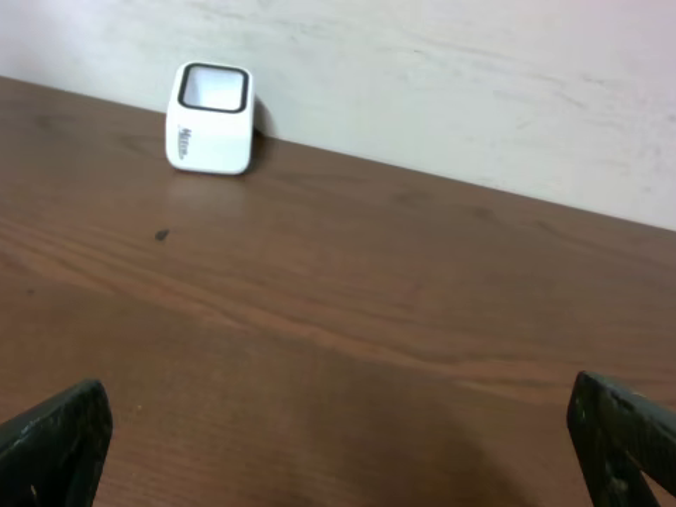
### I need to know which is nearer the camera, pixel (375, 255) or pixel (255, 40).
pixel (375, 255)

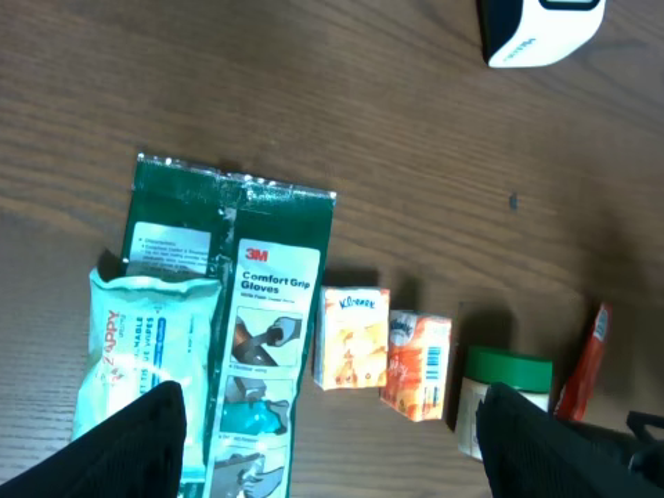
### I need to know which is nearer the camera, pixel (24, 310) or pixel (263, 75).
pixel (24, 310)

